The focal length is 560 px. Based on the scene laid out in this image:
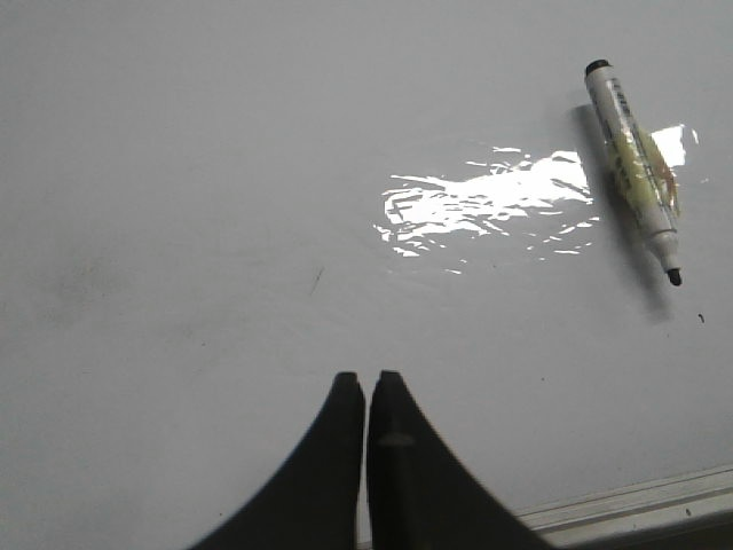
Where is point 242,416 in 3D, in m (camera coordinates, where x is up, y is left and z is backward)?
(-0.077, 0.059, -0.267)

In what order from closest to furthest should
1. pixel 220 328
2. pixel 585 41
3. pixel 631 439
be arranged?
pixel 631 439
pixel 220 328
pixel 585 41

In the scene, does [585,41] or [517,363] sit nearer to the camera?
[517,363]

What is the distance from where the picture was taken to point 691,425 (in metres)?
0.245

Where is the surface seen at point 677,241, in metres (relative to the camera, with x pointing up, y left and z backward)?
(0.005, -0.143, -0.263)

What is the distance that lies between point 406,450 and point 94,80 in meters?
0.352

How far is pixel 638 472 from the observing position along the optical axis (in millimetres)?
235

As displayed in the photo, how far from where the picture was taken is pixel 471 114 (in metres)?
0.333

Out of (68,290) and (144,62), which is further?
(144,62)

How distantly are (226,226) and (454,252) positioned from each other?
0.415 feet

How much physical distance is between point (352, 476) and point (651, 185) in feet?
0.810

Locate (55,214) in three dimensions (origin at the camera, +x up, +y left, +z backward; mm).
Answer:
(21, 176, -322)

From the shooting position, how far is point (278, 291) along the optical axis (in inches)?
11.67

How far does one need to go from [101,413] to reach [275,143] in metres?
0.171

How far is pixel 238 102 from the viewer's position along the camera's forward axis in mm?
350

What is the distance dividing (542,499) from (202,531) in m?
0.146

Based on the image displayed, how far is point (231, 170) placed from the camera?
330mm

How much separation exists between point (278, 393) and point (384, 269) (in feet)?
0.268

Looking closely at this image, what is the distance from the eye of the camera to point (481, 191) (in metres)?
0.311

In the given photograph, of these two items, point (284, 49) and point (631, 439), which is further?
point (284, 49)

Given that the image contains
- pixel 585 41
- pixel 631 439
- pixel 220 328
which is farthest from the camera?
pixel 585 41

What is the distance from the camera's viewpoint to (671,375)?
0.257 metres

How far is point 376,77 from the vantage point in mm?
349
